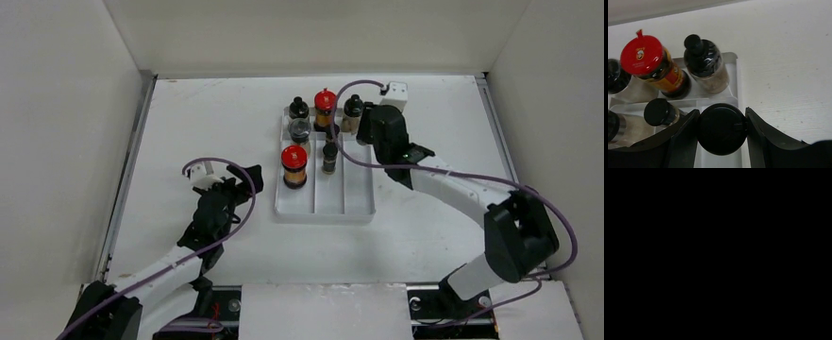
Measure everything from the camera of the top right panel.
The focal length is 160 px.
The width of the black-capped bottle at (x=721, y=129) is 3.8 cm.
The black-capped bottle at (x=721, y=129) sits 12.3 cm from the camera.
